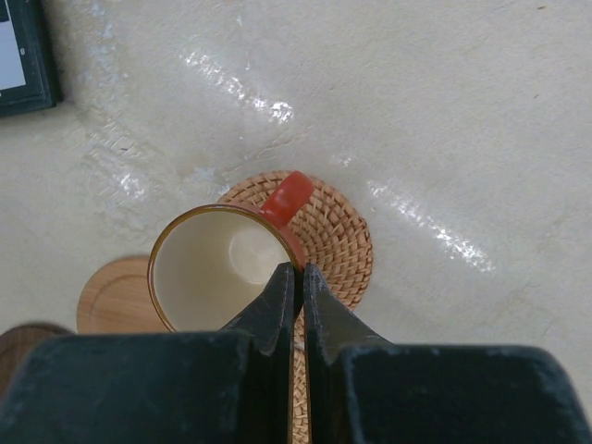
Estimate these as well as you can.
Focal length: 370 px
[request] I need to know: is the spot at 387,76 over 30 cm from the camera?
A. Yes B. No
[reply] B.
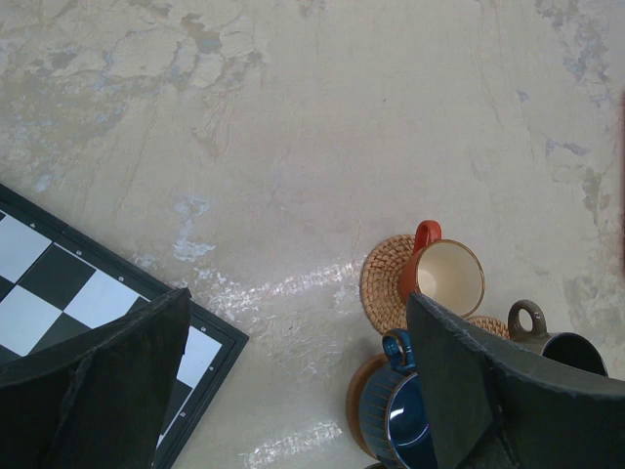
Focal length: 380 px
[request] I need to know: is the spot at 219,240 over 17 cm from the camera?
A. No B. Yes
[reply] B.
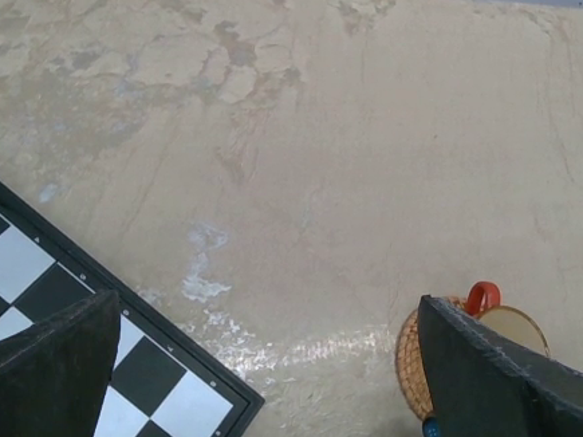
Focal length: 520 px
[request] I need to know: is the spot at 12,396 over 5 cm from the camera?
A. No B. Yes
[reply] B.
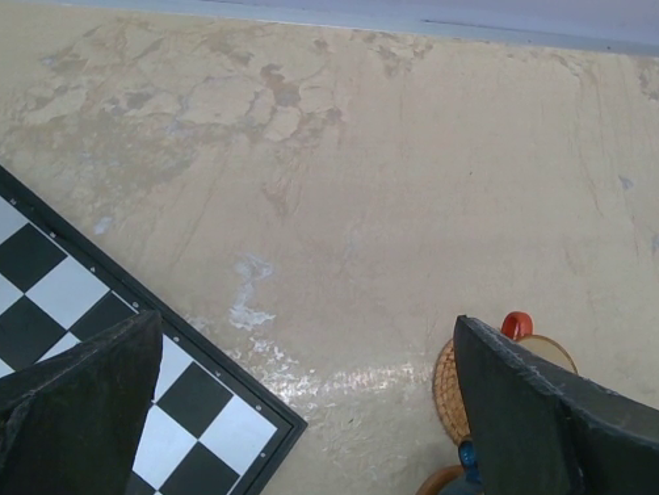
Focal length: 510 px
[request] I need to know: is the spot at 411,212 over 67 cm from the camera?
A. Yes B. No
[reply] B.
